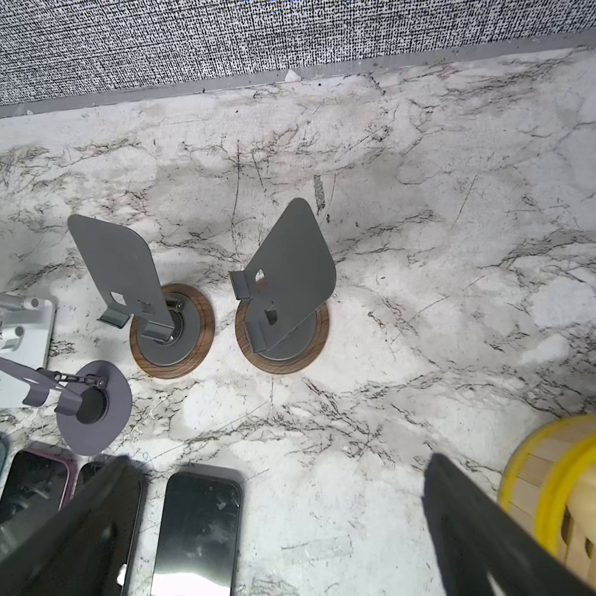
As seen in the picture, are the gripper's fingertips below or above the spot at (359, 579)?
Above
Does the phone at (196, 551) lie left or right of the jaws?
Left
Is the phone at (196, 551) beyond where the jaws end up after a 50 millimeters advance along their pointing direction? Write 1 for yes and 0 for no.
1
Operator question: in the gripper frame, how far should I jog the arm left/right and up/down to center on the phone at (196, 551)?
72 millimeters left, then 230 millimeters down
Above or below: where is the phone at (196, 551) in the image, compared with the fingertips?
Below
